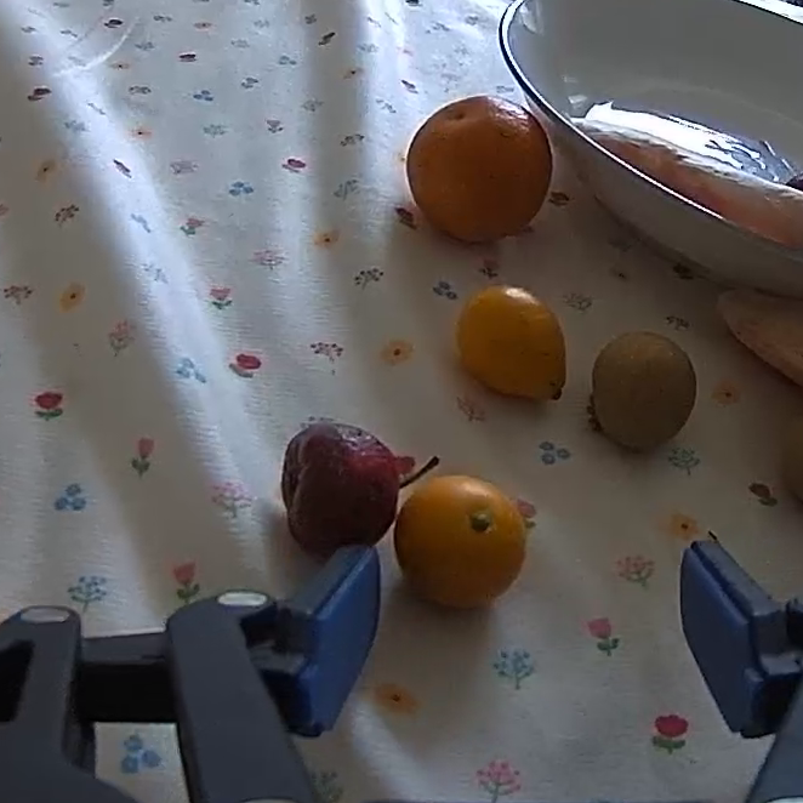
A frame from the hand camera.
Once the image is turned upside down by a half-turn rotation, is the kiwi at (642, 376) on the left or right of the large orange at (480, 158)? Answer: left
In this photo, which way should my eyes move to go from the large orange at (480, 158) to the kiwi at (642, 376), right or left? Answer: right
